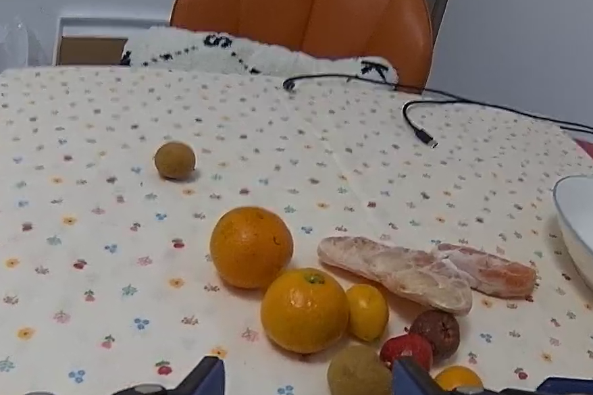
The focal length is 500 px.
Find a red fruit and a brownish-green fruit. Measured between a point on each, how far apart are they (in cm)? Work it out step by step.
Red fruit: at (397, 344), depth ≈ 21.7 cm
Brownish-green fruit: at (359, 383), depth ≈ 19.8 cm
Gap across the image ≈ 2.2 cm
Depth gap = 21.7 - 19.8 = 1.9 cm
Distance = sqrt(gap across the image^2 + depth gap^2) = sqrt(2.2^2 + 1.9^2) = 2.9 cm
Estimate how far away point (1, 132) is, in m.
0.333
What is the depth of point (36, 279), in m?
0.224
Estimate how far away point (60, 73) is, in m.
0.452
